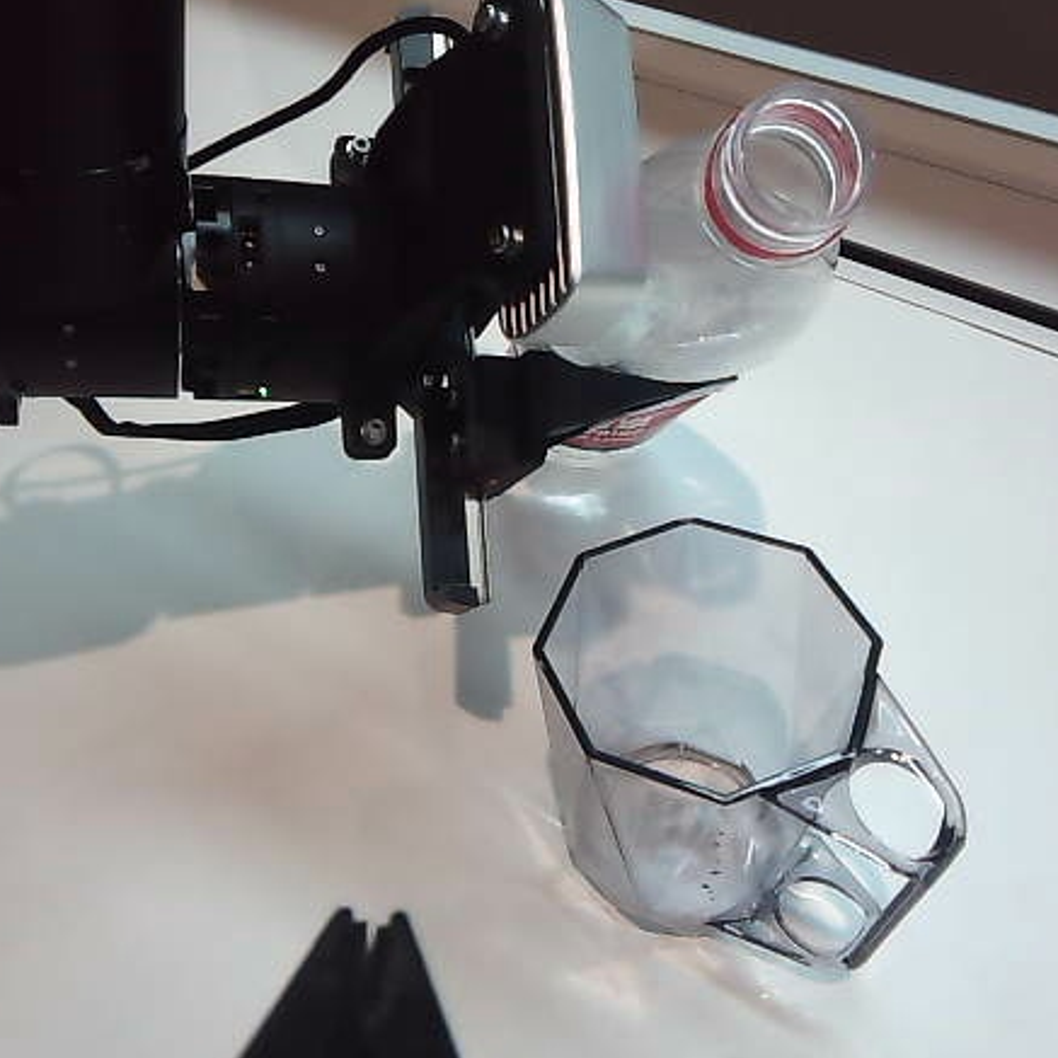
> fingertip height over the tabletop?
22.8 centimeters.
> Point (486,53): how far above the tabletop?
21.7 centimeters.
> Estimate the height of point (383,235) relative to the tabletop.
16.5 centimeters.
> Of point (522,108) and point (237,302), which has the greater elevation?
Point (522,108).
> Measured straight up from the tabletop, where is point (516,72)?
21.7 centimeters.
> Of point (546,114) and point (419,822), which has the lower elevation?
Point (419,822).
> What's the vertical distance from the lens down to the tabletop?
32.4 centimeters.
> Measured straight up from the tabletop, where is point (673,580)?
8.5 centimeters.
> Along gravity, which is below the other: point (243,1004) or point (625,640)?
Point (243,1004).
